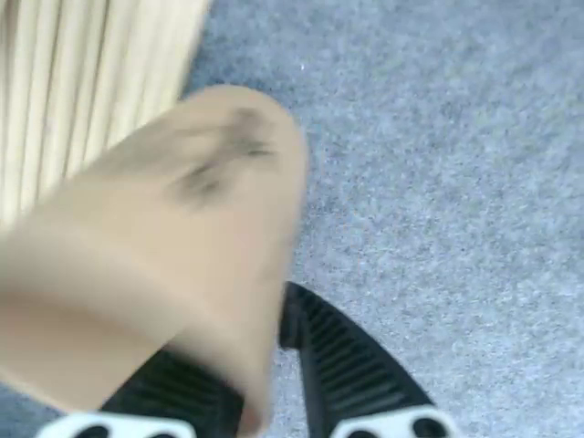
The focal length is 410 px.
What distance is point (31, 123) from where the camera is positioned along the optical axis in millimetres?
155

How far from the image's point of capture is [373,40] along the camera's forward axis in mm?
150

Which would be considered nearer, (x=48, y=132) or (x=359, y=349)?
(x=359, y=349)

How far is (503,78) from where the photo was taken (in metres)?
0.16

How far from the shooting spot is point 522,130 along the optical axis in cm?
16.6

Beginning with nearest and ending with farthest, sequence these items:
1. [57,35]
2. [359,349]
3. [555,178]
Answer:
[359,349], [57,35], [555,178]

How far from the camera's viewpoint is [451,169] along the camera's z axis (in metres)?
0.17

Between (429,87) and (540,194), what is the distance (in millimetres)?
71

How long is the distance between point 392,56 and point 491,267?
10.7cm

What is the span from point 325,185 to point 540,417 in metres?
0.19

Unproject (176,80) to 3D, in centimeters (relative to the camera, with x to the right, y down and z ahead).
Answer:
(-4.7, -5.1, 15.2)

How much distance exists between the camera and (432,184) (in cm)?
17.4

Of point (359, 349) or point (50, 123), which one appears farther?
point (50, 123)

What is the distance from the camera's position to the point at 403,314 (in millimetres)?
201

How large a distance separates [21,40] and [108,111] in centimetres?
3.6

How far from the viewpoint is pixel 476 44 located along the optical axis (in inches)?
6.00

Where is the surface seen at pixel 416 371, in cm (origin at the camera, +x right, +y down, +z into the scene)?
(6.0, 8.0, 21.8)

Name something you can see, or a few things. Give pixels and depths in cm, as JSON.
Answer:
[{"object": "chopsticks", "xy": [91, 82], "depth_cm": 15.1}]
